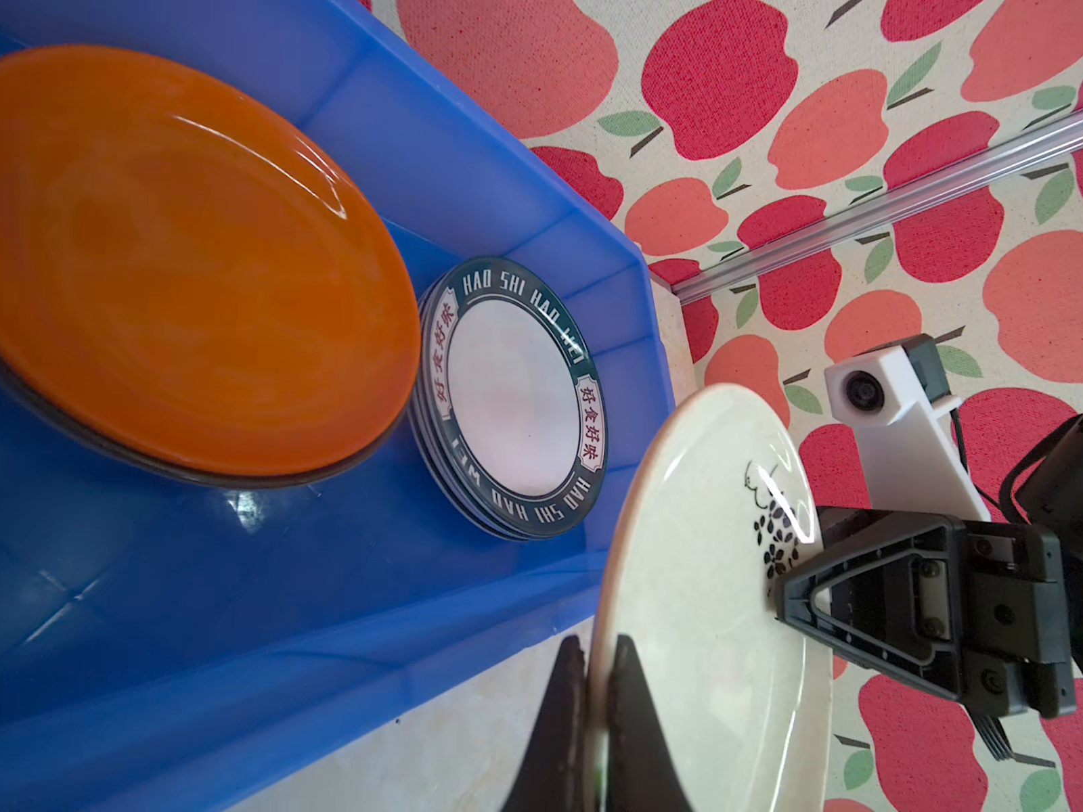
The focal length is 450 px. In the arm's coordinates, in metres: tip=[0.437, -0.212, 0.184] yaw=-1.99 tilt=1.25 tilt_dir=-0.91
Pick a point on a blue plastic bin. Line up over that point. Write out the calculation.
Blue plastic bin: at (191, 635)
Where the gripper would land: (375, 667)
Offset right in the image ≈ -0.020 m
Offset up in the image ≈ 0.011 m
Image right, in the arm's axes = (cos(yaw), sin(yaw)) = (cos(-1.99), sin(-1.99)) = (-0.407, -0.913)
Image up, in the arm's axes = (-sin(yaw), cos(yaw)) = (0.913, -0.407)
Move = offset right × image right + offset up × image up = -0.020 × (-0.407, -0.913) + 0.011 × (0.913, -0.407) = (0.018, 0.014) m
Goal = tip + move = (0.437, -0.212) + (0.018, 0.014) = (0.455, -0.198) m
Distance to move = √(0.018² + 0.014²) = 0.023 m
Lined up before moving (within 0.02 m)? 0.023 ≥ 0.02, so no
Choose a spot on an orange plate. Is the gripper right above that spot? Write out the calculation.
Orange plate: at (182, 283)
Where the gripper would land: (375, 667)
Offset right in the image ≈ -0.071 m
Offset up in the image ≈ 0.116 m
Image right, in the arm's axes = (cos(yaw), sin(yaw)) = (cos(-1.99), sin(-1.99)) = (-0.407, -0.913)
Image up, in the arm's axes = (-sin(yaw), cos(yaw)) = (0.913, -0.407)
Move = offset right × image right + offset up × image up = -0.071 × (-0.407, -0.913) + 0.116 × (0.913, -0.407) = (0.135, 0.018) m
Goal = tip + move = (0.437, -0.212) + (0.135, 0.018) = (0.572, -0.194) m
Distance to move = √(0.135² + 0.018²) = 0.136 m
Lined up (within 0.02 m)? 0.136 ≥ 0.02, so no
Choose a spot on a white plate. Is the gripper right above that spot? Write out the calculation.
White plate: at (737, 674)
Where the gripper would land: (375, 667)
Offset right in the image ≈ 0.081 m
Offset up in the image ≈ -0.002 m
Image right, in the arm's axes = (cos(yaw), sin(yaw)) = (cos(-1.99), sin(-1.99)) = (-0.407, -0.913)
Image up, in the arm's axes = (-sin(yaw), cos(yaw)) = (0.913, -0.407)
Move = offset right × image right + offset up × image up = 0.081 × (-0.407, -0.913) + (-0.002) × (0.913, -0.407) = (-0.035, -0.073) m
Goal = tip + move = (0.437, -0.212) + (-0.035, -0.073) = (0.402, -0.285) m
Distance to move = √((-0.035)² + (-0.073)²) = 0.081 m
Lined up (within 0.02 m)? 0.081 ≥ 0.02, so no
